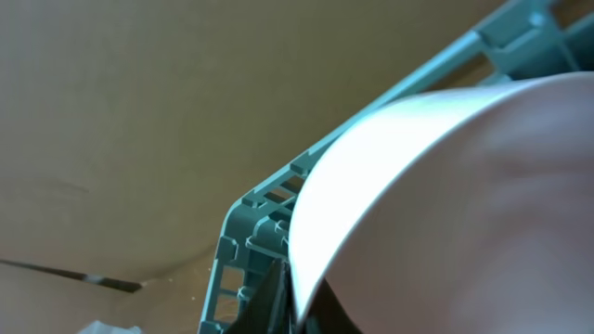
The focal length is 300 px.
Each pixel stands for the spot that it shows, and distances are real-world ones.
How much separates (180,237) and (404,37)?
1.842 feet

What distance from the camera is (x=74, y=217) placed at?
57.5 centimetres

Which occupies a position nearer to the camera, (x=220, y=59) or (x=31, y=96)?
(x=220, y=59)

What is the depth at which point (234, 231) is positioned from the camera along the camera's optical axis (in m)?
0.382

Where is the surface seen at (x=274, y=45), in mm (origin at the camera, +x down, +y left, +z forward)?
(-110, 18, 274)

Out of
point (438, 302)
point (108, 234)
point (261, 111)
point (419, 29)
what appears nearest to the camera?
point (438, 302)

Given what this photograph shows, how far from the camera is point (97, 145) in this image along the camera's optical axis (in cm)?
39.9

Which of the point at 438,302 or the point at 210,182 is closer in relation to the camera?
the point at 438,302

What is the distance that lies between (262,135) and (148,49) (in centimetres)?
14.9

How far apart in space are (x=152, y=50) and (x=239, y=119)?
0.365ft

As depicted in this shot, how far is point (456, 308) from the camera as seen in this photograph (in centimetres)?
13.4

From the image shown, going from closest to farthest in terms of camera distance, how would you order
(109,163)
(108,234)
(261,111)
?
(261,111) < (109,163) < (108,234)

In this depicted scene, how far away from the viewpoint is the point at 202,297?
55.9 cm

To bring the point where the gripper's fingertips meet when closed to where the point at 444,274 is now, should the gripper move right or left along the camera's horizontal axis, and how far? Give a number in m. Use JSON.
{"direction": "right", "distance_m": 0.067}

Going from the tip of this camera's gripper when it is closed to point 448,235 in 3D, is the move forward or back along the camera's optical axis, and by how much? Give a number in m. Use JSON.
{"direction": "forward", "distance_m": 0.035}

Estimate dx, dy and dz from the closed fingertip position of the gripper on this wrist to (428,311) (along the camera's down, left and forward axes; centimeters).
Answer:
(3.1, -6.0, 4.0)

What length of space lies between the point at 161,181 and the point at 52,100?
17.2cm

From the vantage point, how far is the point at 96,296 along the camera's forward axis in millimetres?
1161

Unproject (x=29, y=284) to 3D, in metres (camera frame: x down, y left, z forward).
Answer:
(0.416, 0.931, 1.048)

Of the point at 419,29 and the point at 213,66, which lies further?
the point at 213,66

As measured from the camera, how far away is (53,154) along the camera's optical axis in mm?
419

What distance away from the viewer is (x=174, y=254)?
0.701 m

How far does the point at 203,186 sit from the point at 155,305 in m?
0.480

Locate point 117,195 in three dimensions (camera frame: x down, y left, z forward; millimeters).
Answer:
(49, 296, 501)

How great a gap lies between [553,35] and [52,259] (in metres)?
1.039

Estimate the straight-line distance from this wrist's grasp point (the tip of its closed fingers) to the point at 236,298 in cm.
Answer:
28.1

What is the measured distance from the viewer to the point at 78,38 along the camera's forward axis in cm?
28.1
